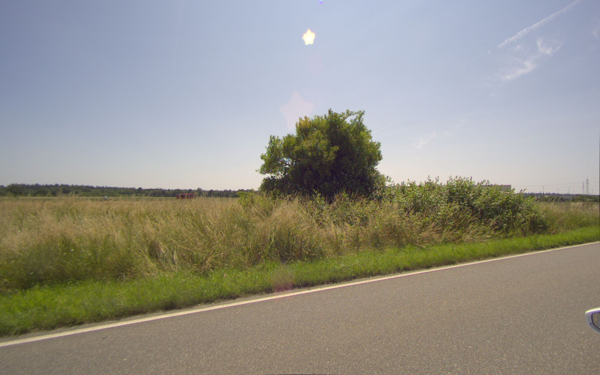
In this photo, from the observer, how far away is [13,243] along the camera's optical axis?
529 centimetres

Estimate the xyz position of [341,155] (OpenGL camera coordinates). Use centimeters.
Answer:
(187, 156, -1466)

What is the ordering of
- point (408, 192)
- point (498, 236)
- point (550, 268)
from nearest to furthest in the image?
1. point (550, 268)
2. point (498, 236)
3. point (408, 192)

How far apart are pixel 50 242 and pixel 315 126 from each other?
12.6 m

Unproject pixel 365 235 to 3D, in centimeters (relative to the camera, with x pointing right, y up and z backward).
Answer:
(192, -134, -933)

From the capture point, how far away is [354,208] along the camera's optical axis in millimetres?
11298

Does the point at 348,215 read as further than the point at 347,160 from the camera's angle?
No

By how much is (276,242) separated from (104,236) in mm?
3719

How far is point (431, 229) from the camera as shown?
10936mm

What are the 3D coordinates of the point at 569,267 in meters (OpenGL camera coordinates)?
(5.83, -1.63, -6.72)

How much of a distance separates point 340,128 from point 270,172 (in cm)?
459

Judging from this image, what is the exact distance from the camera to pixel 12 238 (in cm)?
611

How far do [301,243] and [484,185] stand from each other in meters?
10.7

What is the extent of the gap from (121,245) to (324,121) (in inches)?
444

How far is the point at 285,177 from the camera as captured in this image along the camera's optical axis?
16.7m

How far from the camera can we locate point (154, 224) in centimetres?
731

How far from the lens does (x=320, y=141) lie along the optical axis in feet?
45.6

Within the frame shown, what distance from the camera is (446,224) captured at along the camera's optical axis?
35.2 ft

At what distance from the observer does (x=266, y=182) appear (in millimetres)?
15634

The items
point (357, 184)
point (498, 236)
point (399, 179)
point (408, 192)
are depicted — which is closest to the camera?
point (498, 236)

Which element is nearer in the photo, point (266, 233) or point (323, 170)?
point (266, 233)

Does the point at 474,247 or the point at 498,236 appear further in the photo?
the point at 498,236

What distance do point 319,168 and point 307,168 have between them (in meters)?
1.26
